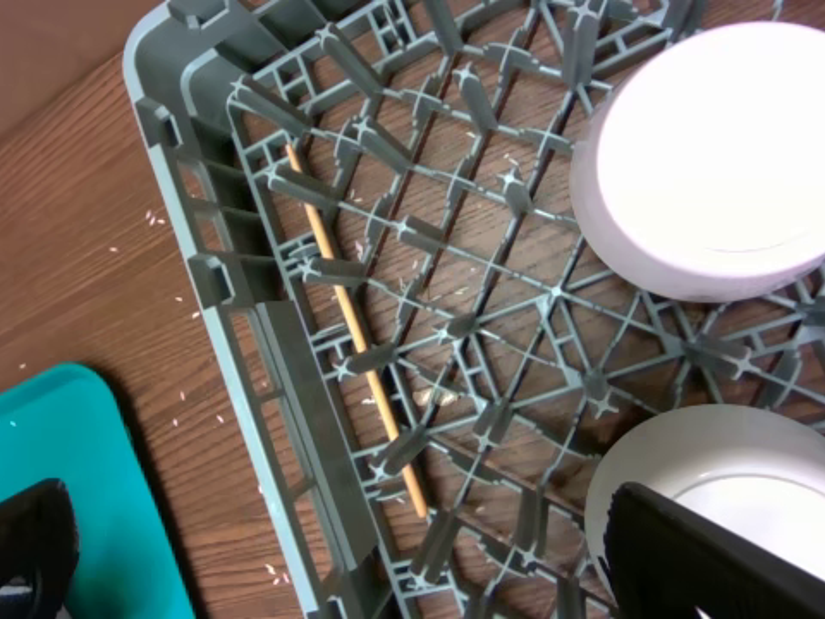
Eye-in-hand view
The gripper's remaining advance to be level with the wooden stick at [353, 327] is 22.8 cm.
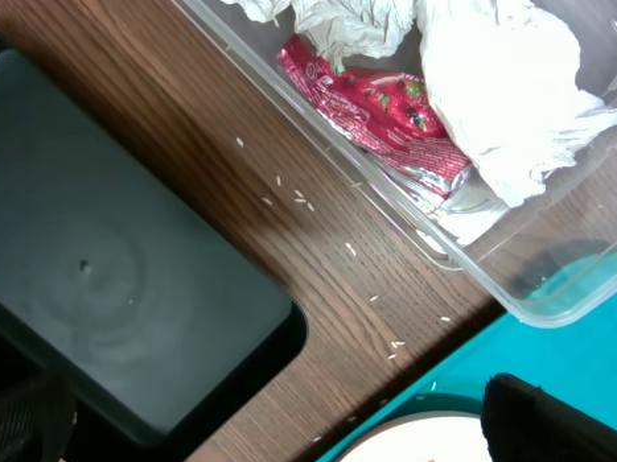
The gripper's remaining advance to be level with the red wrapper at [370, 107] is 17.2 cm.
